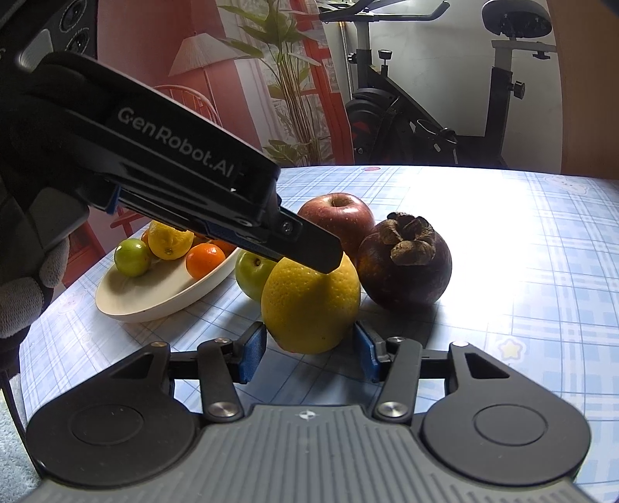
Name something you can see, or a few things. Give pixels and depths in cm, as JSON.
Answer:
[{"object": "small green fruit", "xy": [132, 257], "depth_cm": 28.4}]

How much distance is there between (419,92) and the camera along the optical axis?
1.09 metres

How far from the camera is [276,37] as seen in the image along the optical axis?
80.5cm

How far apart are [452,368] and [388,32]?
4.775 feet

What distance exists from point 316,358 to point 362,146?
3.828 feet

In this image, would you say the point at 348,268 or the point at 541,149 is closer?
the point at 348,268

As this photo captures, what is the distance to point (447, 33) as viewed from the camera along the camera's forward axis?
0.80m

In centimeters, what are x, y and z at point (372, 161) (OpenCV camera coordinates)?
(28.2, -41.0, 118.9)

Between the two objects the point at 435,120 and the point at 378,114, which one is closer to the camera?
the point at 435,120

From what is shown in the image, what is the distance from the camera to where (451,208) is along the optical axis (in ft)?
0.86

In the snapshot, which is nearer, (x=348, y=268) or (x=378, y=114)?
(x=348, y=268)

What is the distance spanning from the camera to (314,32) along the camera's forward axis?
0.85 metres

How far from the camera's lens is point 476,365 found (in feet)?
0.24

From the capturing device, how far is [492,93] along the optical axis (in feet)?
2.00

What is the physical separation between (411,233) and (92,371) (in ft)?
0.92

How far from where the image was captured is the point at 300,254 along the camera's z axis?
0.396 feet

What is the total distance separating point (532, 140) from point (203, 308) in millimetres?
1218

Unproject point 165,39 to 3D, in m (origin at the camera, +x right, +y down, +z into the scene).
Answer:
(-0.442, -0.671, 0.627)
